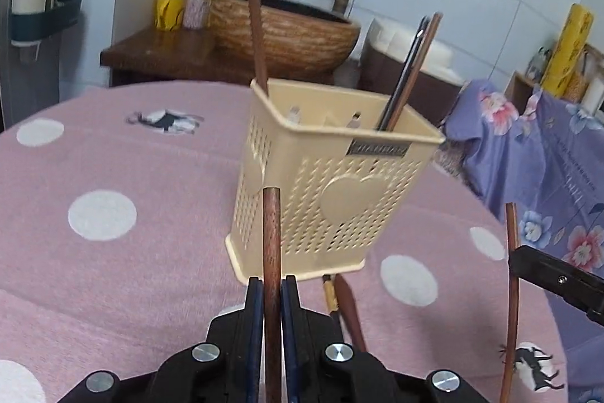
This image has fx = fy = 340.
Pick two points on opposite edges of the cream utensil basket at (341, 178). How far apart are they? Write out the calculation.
Physical span ≈ 16.7 cm
Opposite edges: (320, 275), (351, 89)
Span in pixels = √((351 - 320)² + (275 - 89)²) = 189 px
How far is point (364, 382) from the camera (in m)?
0.06
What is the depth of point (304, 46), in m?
0.68
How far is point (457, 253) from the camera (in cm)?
38.9
